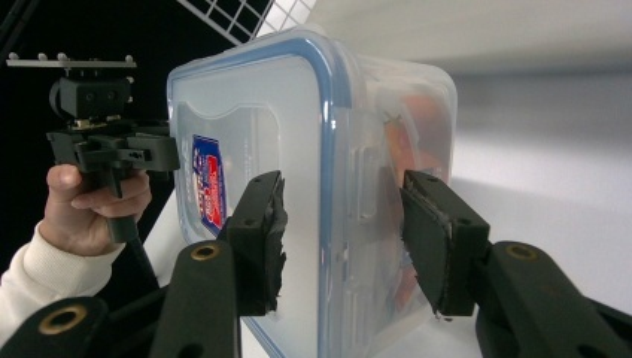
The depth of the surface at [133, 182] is 27.7 cm.
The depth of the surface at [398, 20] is 26.1 cm.
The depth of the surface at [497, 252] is 6.8 cm.
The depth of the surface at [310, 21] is 37.4 cm.
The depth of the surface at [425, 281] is 8.3 cm.
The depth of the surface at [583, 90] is 15.2 cm.
